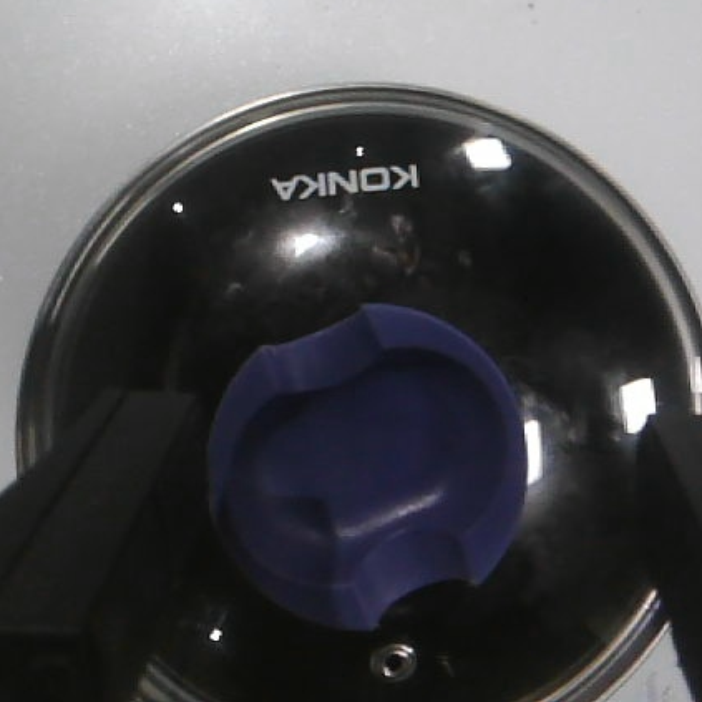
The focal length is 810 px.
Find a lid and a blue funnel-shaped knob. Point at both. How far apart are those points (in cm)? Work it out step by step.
Lid: at (319, 204), depth ≈ 19.8 cm
Blue funnel-shaped knob: at (367, 445), depth ≈ 15.9 cm
Difference across the image ≈ 5.2 cm
Depth difference = 19.8 − 15.9 = 3.9 cm
Straight-line distance = √(difference across the image² + depth difference²) = √(5.2² + 3.9²) = 6.5 cm
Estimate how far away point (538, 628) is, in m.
0.195
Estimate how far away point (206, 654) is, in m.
0.194
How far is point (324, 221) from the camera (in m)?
0.197
